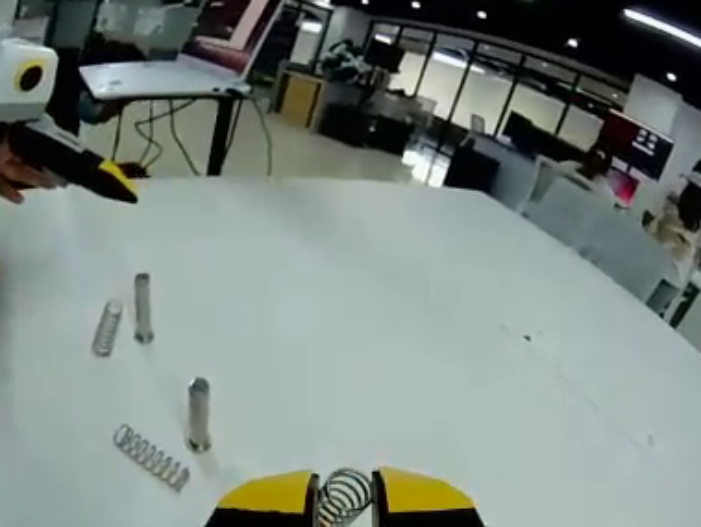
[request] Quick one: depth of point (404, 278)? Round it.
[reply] 20 inches.
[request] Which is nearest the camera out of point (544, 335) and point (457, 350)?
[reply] Point (457, 350).
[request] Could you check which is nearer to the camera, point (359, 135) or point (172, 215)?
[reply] Point (172, 215).
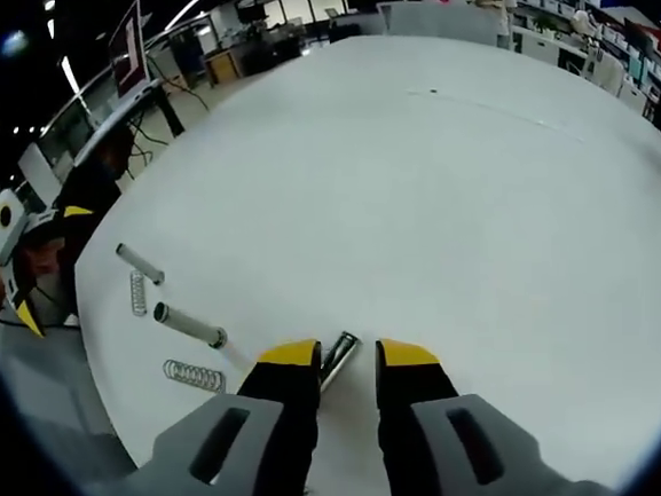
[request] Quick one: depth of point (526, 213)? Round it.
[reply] 6 inches.
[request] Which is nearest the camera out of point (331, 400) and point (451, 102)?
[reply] Point (331, 400).
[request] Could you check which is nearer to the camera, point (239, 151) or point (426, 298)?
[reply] Point (426, 298).
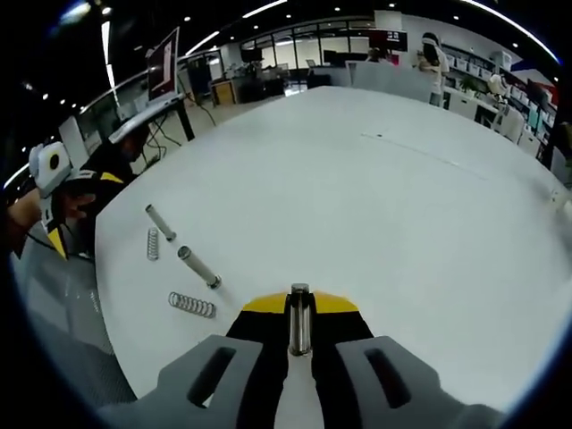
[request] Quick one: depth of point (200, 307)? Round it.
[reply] 6 inches.
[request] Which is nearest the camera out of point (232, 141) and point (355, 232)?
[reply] Point (355, 232).
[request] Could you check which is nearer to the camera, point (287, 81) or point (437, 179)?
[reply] Point (437, 179).
